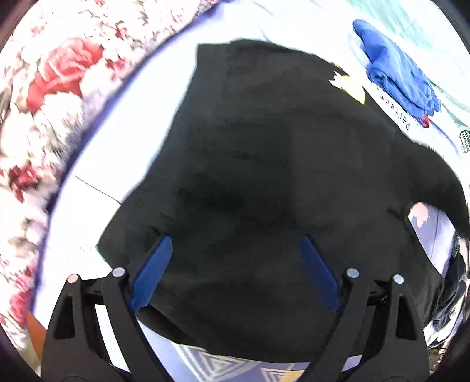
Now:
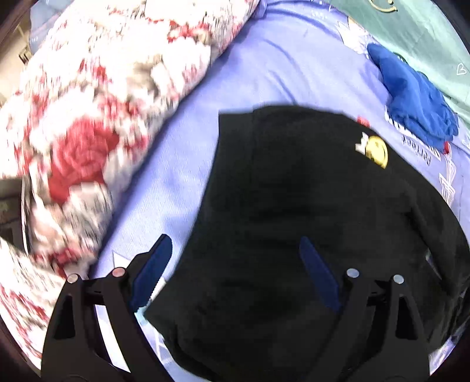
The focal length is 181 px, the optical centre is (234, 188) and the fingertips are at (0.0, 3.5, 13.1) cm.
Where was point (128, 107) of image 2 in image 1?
[117, 30]
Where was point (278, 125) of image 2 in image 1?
[254, 58]
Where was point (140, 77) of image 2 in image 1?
[134, 8]
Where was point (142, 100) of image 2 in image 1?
[131, 27]
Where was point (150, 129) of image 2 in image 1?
[132, 54]
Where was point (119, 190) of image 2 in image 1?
[93, 113]
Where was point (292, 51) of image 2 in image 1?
[275, 10]
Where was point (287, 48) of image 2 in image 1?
[271, 8]
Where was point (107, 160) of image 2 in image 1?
[87, 72]
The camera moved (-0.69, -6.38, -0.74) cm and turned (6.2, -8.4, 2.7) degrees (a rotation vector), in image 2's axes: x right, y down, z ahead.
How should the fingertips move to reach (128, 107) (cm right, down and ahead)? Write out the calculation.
Match in image 1: (117, 30)
Lens distortion: too large to triangulate
Estimated depth ≈ 14.1 cm
Right of the camera ≈ -10.3 cm
Down from the camera ≈ -7.8 cm
From the fingertips = (right, down, depth) − fingertips = (-10.3, -7.8, 14.1) − (0.0, 3.5, 13.1) = (-10.3, -11.3, 1.0) cm
Would closing now pinch that exact spot? no
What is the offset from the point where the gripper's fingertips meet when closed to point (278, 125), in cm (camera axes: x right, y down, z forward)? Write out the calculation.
Match in image 1: (254, 58)
Lens distortion: too large to triangulate
Estimated depth ≈ 17.7 cm
Right of the camera ≈ 4.6 cm
Down from the camera ≈ -6.5 cm
From the fingertips = (right, down, depth) − fingertips = (4.6, -6.5, 17.7) − (0.0, 3.5, 13.1) = (4.6, -10.0, 4.6) cm
Would closing now pinch that exact spot? no
